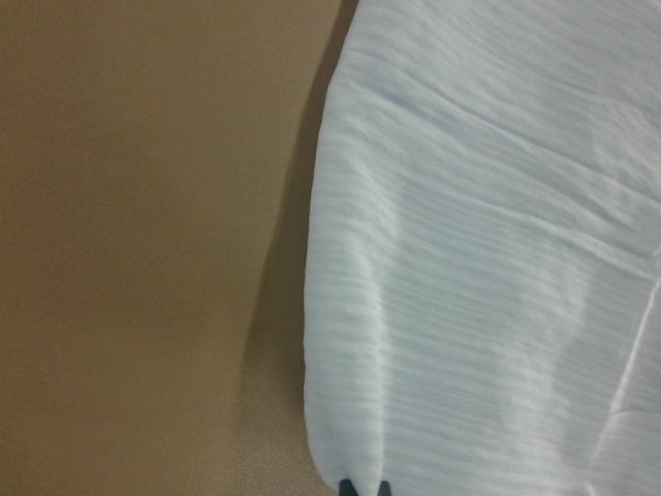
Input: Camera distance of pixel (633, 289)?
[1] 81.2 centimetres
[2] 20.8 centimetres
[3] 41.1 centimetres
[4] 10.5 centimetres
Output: [2] 20.8 centimetres
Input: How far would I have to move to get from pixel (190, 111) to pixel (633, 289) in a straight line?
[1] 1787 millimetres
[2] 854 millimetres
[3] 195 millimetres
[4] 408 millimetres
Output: [3] 195 millimetres
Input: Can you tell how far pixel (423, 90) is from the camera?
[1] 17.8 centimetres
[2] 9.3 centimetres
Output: [1] 17.8 centimetres
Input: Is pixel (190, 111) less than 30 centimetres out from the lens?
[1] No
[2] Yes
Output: [2] Yes
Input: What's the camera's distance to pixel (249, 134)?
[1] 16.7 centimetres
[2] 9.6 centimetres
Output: [1] 16.7 centimetres
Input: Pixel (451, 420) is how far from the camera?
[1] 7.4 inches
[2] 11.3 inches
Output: [1] 7.4 inches
